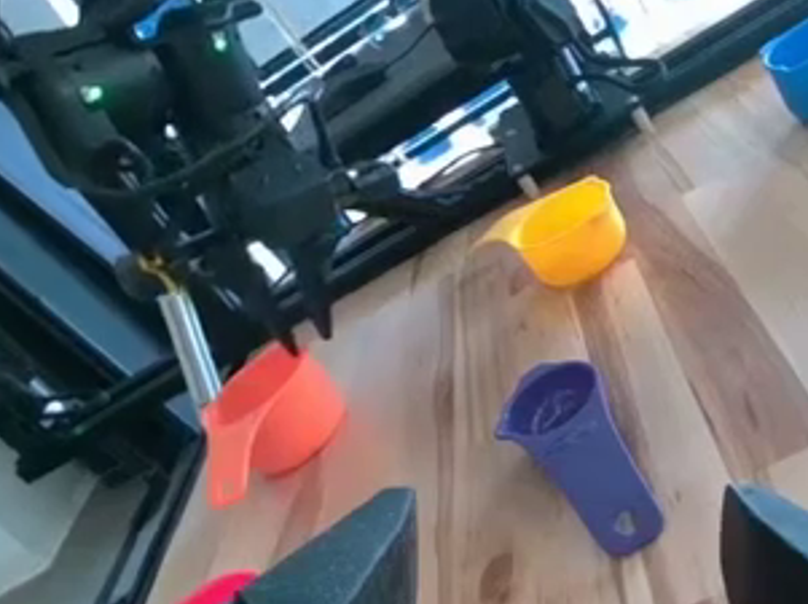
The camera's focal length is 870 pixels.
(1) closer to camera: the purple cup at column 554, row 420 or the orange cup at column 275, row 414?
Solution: the purple cup
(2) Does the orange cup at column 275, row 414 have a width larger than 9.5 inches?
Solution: no
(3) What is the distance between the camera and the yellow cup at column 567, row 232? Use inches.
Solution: ~20.8 inches
